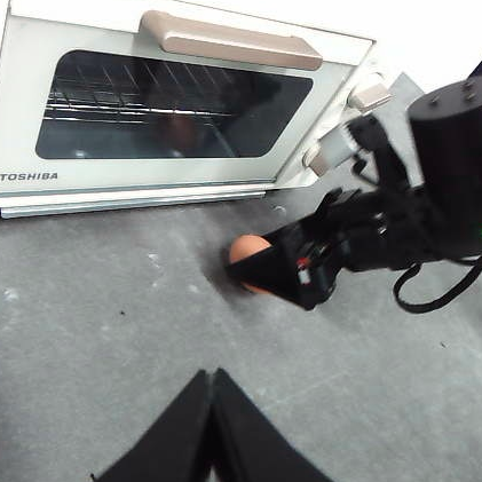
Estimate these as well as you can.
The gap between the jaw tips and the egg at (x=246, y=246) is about 34.6 cm.
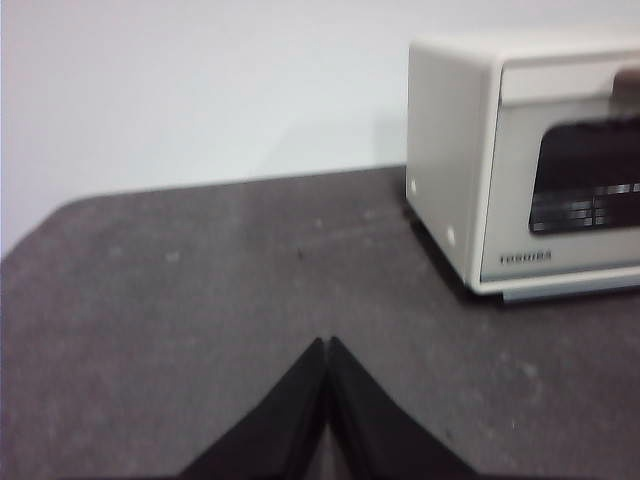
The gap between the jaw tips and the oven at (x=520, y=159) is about 24.6 cm.
